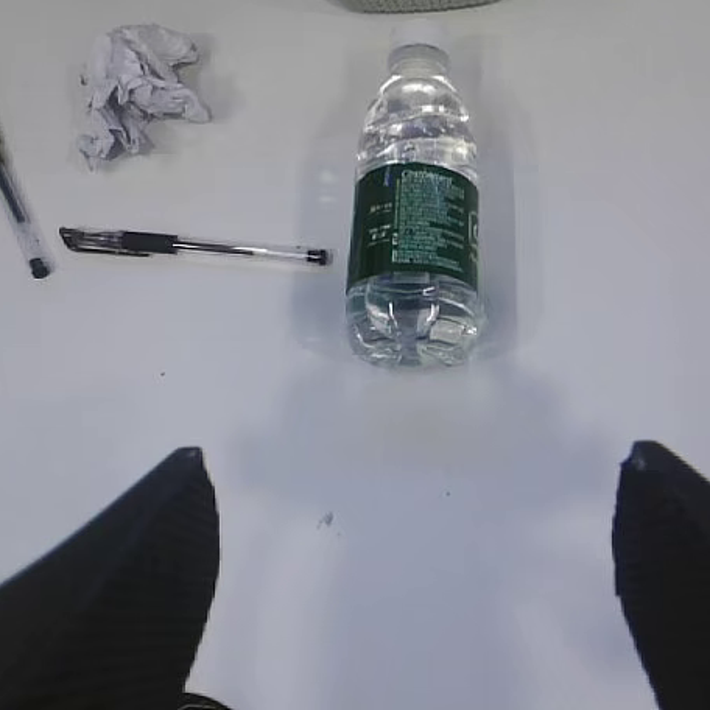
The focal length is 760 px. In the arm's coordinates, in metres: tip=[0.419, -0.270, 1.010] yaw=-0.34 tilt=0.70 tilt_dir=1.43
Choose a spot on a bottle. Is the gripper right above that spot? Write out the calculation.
Bottle: at (411, 296)
Spot straight below the gripper: (486, 492)
Offset right in the picture ≈ -0.026 m
Offset up in the picture ≈ 0.081 m
Picture right, in the arm's axes = (cos(yaw), sin(yaw)) = (cos(-0.34), sin(-0.34)) = (0.943, -0.333)
Picture up, in the arm's axes = (-sin(yaw), cos(yaw)) = (0.333, 0.943)
Move = offset right · picture right + offset up · picture up = -0.026 · (0.943, -0.333) + 0.081 · (0.333, 0.943) = (0.002, 0.085) m
New position = tip + move = (0.419, -0.270) + (0.002, 0.085) = (0.421, -0.185) m
Length of the move = √(0.002² + 0.085²) = 0.085 m
Lined up (within 0.02 m)? 0.085 ≥ 0.02, so no
